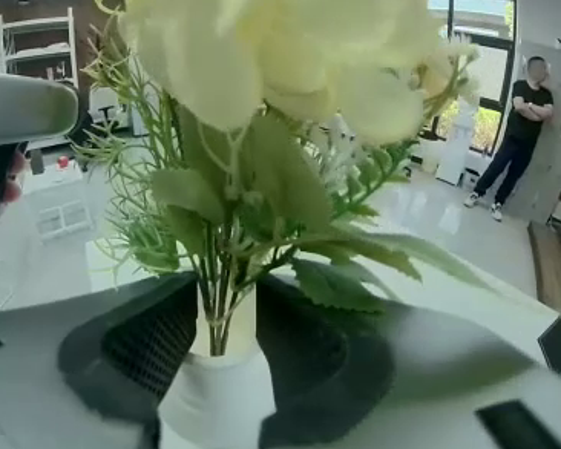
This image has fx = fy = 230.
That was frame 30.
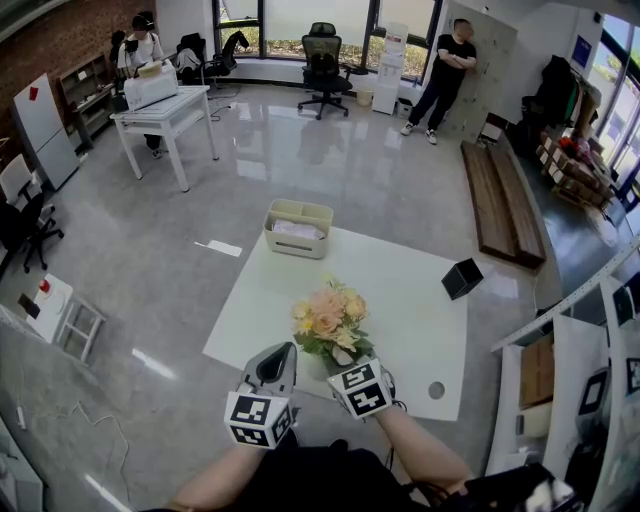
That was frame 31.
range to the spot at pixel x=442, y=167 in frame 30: 2.64 meters
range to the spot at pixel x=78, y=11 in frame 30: 1.53 meters
